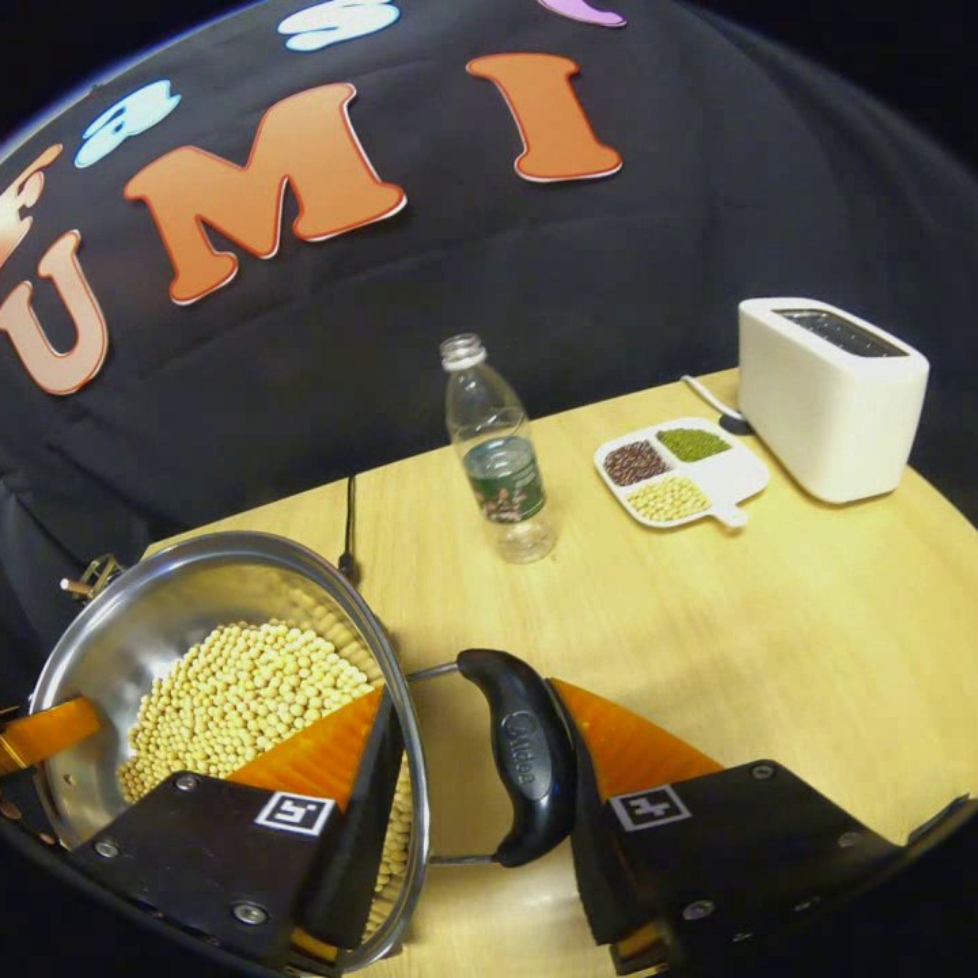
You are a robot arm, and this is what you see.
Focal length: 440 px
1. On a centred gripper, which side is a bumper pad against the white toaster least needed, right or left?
left
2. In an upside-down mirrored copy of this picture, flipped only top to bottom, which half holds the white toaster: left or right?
right
